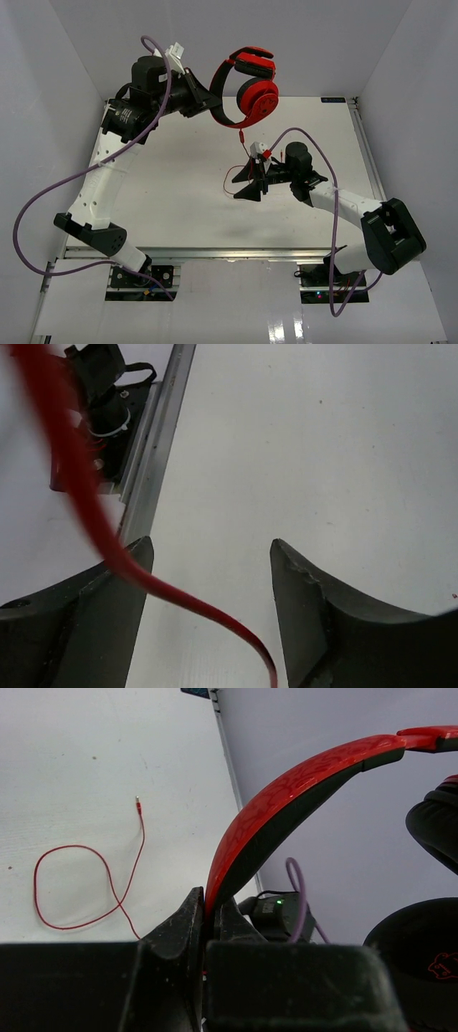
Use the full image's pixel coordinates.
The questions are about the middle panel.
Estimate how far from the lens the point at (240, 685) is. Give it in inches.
approx. 11.2 inches
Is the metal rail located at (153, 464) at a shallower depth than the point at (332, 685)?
no
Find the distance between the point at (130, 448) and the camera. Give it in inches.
approx. 18.3 inches
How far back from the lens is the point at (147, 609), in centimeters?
approx. 33.3 centimeters
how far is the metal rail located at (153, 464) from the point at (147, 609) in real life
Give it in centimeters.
approx. 20.5 centimeters
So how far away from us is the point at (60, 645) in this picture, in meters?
approx. 0.063 meters
